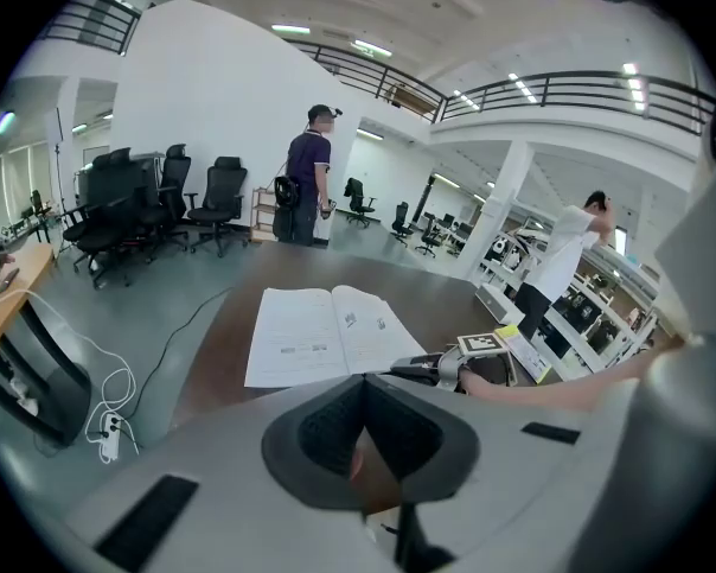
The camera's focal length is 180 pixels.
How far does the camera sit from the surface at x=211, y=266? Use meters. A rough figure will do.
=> 1.58 m
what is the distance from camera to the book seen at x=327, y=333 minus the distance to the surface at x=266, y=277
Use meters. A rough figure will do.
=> -0.12 m
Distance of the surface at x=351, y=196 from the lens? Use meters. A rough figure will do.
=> 4.61 m
